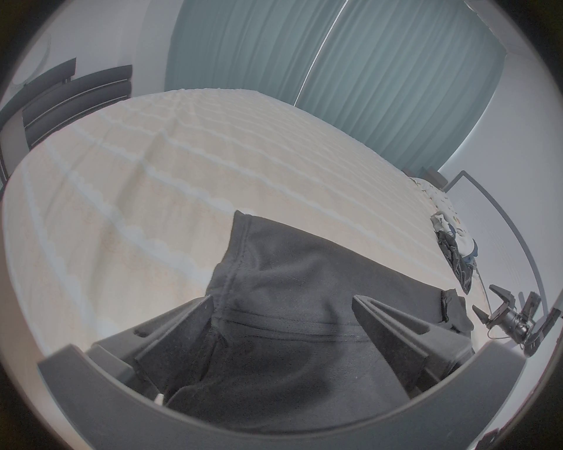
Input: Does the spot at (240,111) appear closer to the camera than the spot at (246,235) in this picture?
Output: No
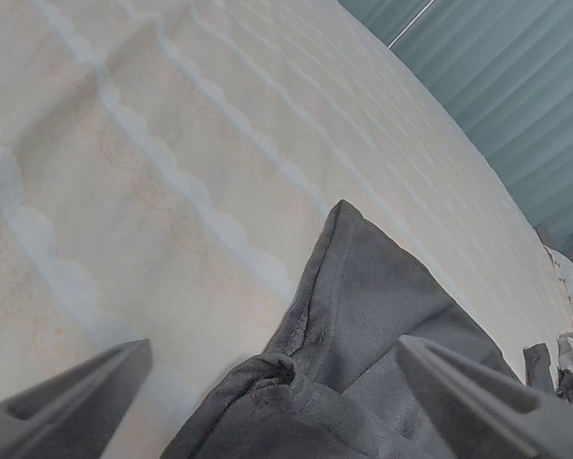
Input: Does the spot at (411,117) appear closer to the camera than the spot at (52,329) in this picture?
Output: No
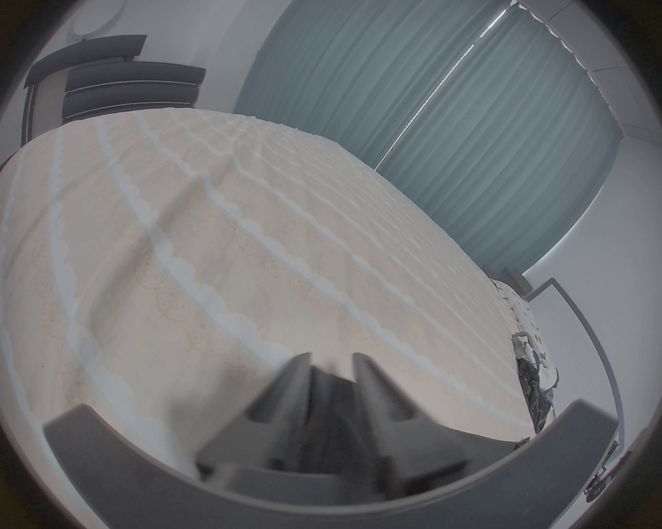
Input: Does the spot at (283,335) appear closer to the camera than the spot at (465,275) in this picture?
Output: Yes
